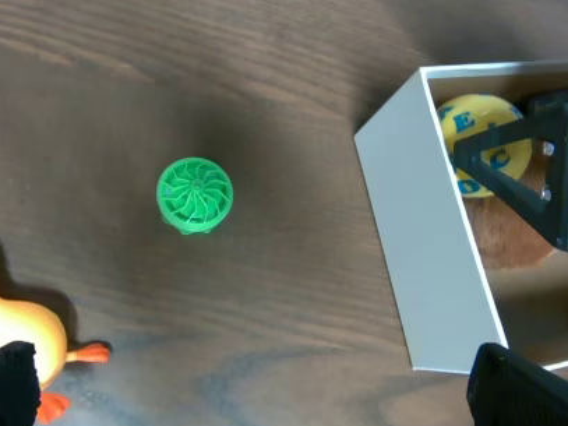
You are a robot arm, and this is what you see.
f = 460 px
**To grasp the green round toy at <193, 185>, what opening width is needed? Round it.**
Looks like 5 cm.

